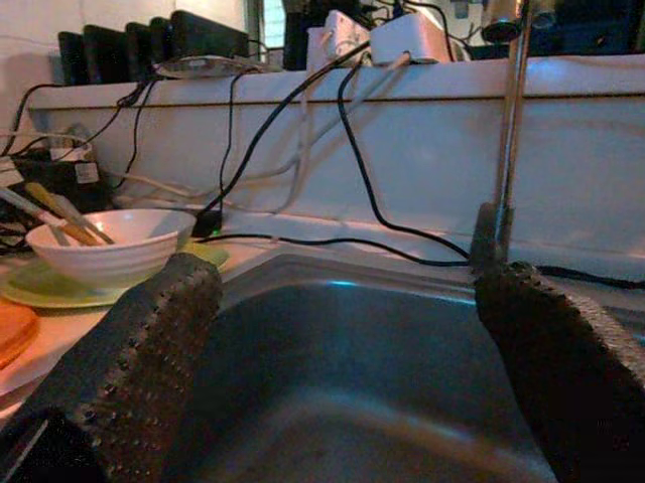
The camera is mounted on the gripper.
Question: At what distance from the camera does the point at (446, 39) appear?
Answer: About 45.7 centimetres

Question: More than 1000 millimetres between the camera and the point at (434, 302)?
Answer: Nope

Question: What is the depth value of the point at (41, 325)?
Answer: About 34.7 centimetres

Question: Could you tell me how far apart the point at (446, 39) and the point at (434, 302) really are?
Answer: About 29.6 centimetres

